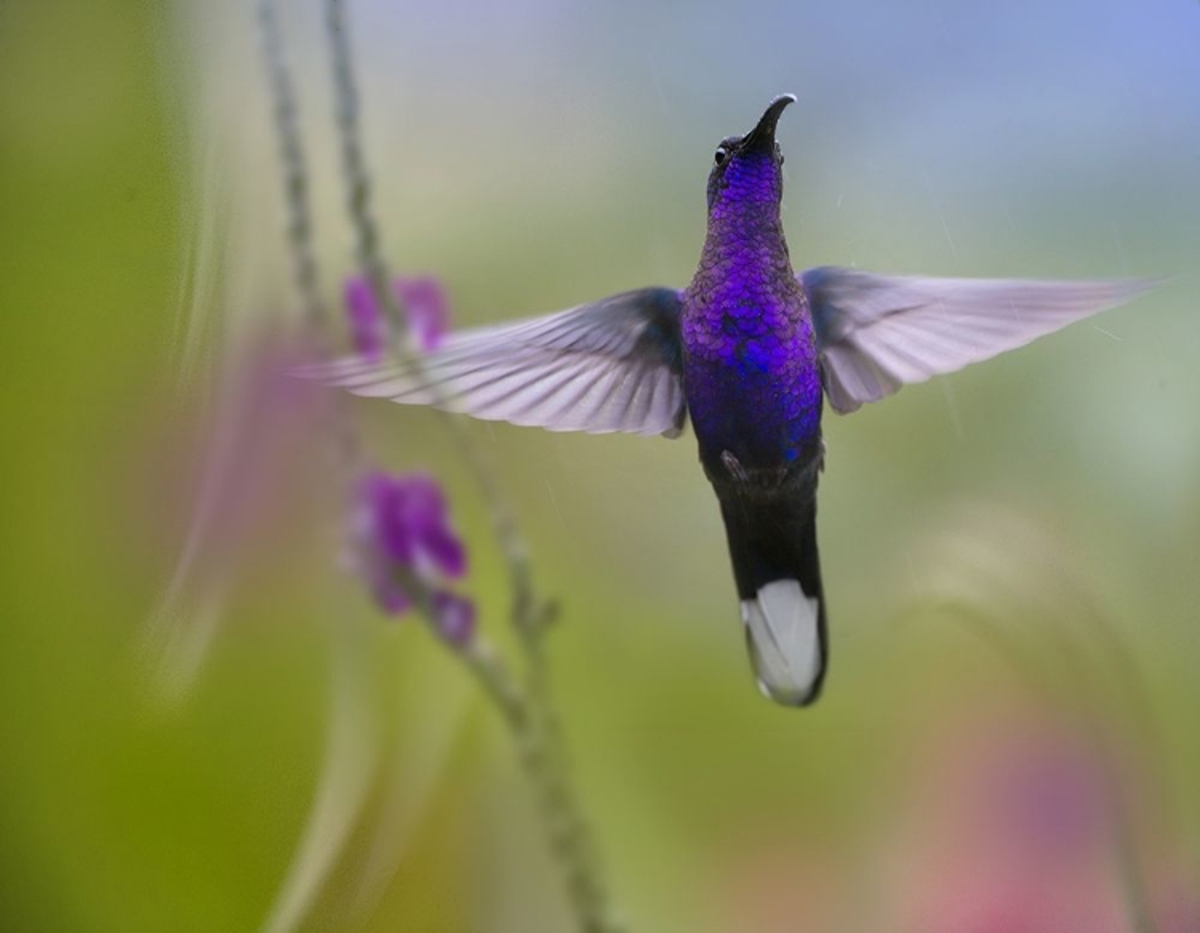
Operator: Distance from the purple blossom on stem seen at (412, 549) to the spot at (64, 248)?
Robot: Somewhere around 10.2 cm.
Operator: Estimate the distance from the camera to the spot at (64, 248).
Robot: Maybe 37.1 cm.
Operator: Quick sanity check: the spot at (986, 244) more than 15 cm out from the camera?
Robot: Yes.
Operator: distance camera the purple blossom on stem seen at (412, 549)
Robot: About 34.6 cm from the camera.
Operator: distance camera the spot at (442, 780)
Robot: Its depth is about 34.9 cm.
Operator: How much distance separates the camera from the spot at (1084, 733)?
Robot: The depth is 34.9 cm.
